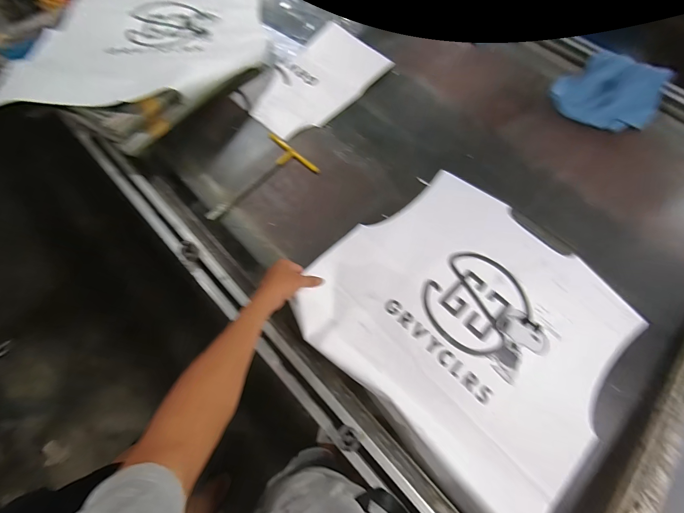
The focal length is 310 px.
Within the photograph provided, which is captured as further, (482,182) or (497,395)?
(482,182)

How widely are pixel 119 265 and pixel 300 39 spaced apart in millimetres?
1458

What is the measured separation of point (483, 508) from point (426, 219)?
556 mm

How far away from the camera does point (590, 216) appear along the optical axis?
0.753 m

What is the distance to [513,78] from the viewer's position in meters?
0.923

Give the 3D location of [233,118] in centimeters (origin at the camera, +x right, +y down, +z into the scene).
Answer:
(-29.7, -37.9, 85.3)

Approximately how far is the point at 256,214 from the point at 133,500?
604 millimetres

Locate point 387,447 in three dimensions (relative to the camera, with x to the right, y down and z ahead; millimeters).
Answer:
(83, 351, 570)

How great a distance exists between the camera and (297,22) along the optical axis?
99.5 cm

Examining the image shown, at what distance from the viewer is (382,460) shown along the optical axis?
54.4cm

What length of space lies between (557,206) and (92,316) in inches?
80.43

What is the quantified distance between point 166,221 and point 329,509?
655mm

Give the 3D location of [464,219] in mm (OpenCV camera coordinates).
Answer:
(289, -87, 731)

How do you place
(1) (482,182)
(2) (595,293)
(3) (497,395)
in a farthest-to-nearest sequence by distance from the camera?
(1) (482,182), (2) (595,293), (3) (497,395)

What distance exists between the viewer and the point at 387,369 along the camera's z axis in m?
0.619

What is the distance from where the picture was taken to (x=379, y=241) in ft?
2.399

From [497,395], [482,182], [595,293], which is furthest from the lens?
[482,182]

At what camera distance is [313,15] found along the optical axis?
1.009m

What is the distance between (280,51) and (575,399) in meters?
1.152

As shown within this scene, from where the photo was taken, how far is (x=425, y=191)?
0.777 m

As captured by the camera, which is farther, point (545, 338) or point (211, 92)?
point (211, 92)

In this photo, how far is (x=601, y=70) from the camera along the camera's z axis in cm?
88.3

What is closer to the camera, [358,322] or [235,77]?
[358,322]
